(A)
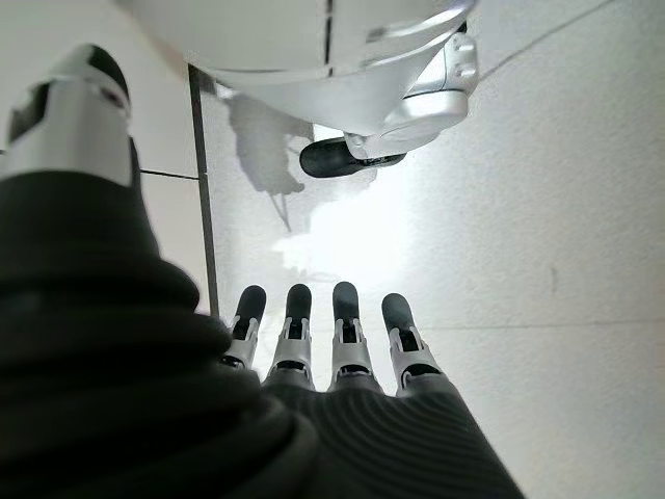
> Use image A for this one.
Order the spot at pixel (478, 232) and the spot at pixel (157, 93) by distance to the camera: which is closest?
spot at pixel (157, 93)
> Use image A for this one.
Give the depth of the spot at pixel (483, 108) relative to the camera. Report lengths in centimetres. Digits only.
57.4
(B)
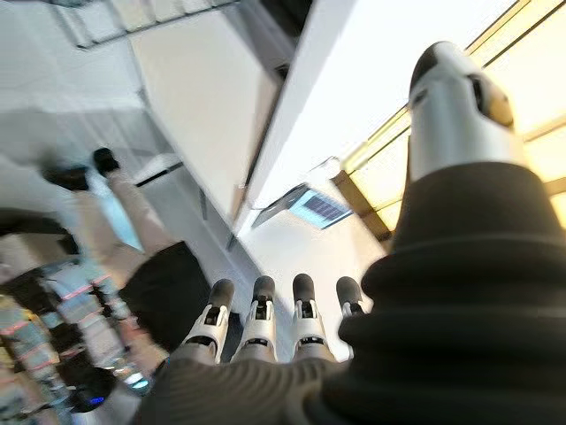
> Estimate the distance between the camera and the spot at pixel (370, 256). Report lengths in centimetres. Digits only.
114.8
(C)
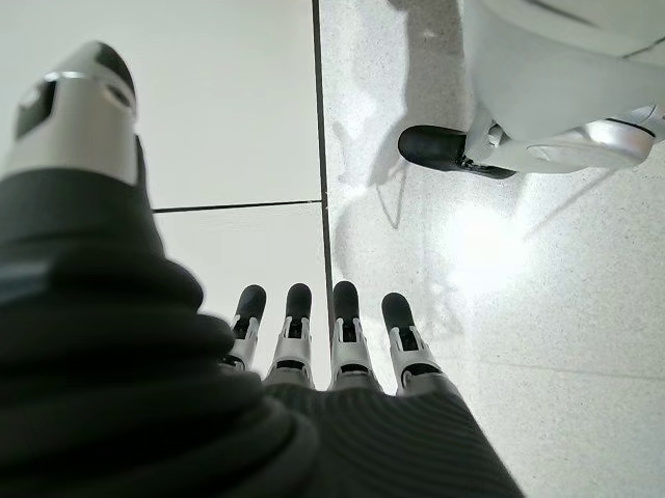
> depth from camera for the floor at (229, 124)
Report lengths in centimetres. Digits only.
30.6
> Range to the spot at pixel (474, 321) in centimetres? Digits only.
56.4
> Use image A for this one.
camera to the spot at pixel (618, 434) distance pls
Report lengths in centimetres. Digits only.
62.9
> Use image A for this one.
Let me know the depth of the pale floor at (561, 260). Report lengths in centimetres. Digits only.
59.8
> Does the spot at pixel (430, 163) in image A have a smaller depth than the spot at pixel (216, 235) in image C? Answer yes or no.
no
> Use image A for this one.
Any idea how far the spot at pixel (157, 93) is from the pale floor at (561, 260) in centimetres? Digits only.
69.3
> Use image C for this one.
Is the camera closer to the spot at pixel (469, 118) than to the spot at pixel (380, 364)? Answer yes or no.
yes
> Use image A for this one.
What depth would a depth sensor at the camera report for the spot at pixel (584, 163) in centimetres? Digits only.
58.1
